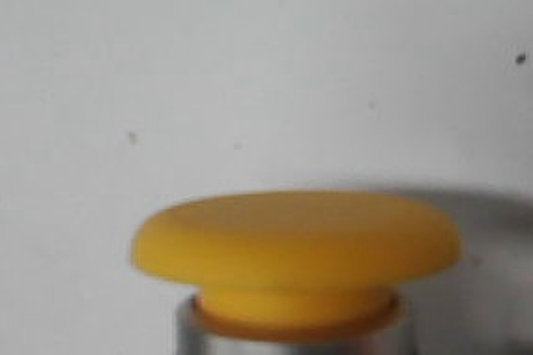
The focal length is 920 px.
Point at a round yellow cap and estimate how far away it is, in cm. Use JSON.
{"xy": [287, 264], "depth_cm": 9.8}
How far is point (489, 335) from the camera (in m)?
0.141
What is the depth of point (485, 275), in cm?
14.0
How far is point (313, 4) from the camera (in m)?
0.148
